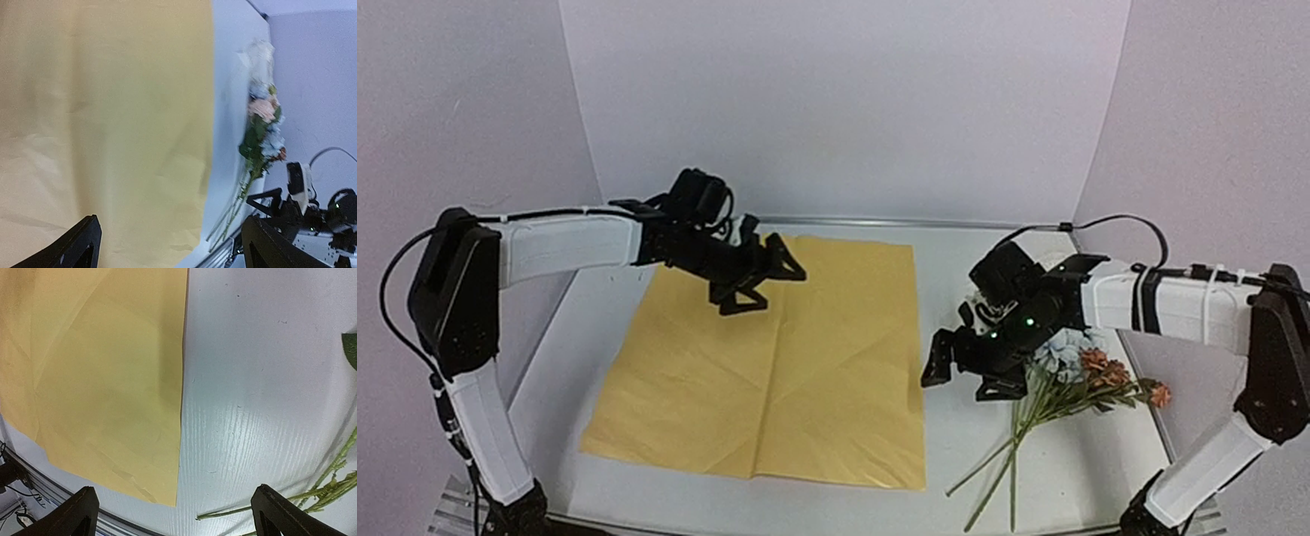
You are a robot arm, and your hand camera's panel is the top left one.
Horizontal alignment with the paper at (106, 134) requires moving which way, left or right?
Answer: left
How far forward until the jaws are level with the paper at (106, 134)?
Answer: around 5.2 inches
